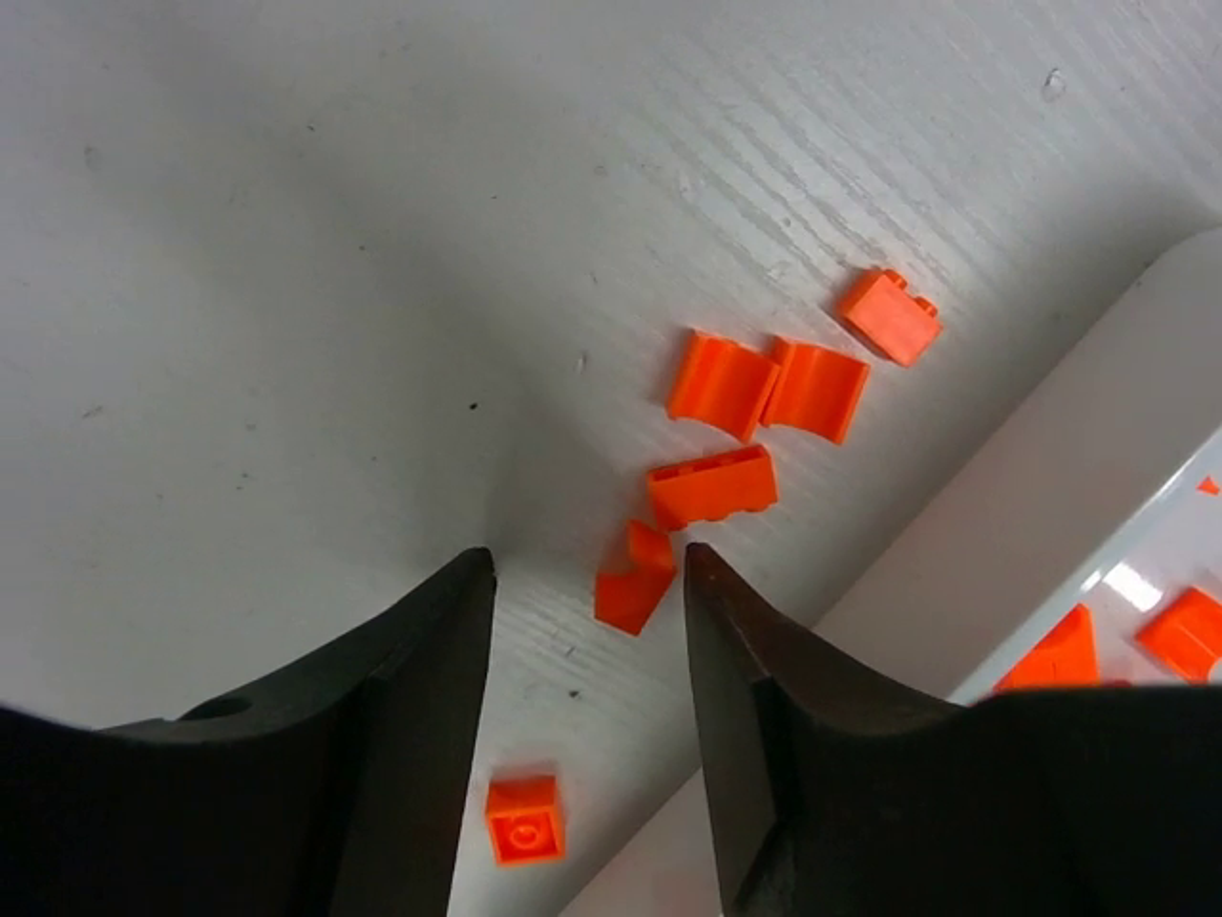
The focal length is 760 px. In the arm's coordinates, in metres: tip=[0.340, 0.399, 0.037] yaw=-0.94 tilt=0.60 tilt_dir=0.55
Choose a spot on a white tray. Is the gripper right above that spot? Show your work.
White tray: at (993, 514)
Going straight down, the gripper lands at: (588, 553)
Gap right in the image ≈ 0.072 m
Gap up in the image ≈ 0.013 m
Image right, in the arm's axes = (cos(yaw), sin(yaw)) = (cos(-0.94), sin(-0.94)) = (0.590, -0.808)
Image up, in the arm's axes = (-sin(yaw), cos(yaw)) = (0.808, 0.590)
Move = gap right · image right + gap up · image up = 0.072 · (0.590, -0.808) + 0.013 · (0.808, 0.590) = (0.053, -0.051) m
New position = tip + move = (0.340, 0.399) + (0.053, -0.051) = (0.393, 0.348) m
Length of the move = √(0.053² + (-0.051)²) = 0.074 m
Lined up (within 0.02 m)? 0.074 ≥ 0.02, so no
